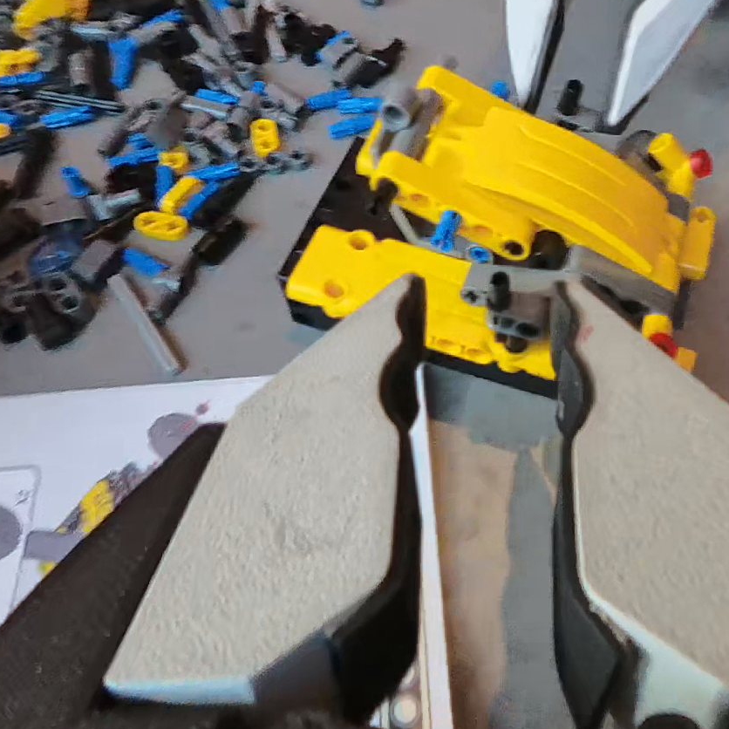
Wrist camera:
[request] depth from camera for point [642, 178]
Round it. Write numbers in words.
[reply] Seventeen centimetres.
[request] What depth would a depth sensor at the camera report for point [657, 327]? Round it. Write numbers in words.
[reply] Sixteen centimetres.
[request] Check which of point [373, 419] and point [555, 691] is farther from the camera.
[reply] Point [555, 691].
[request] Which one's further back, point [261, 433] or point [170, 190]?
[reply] Point [170, 190].
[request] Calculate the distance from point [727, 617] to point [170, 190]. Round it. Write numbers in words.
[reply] Twenty-two centimetres.
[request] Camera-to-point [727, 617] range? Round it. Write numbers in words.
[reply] Six centimetres.
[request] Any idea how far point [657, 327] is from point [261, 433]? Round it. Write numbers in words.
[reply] Ten centimetres.
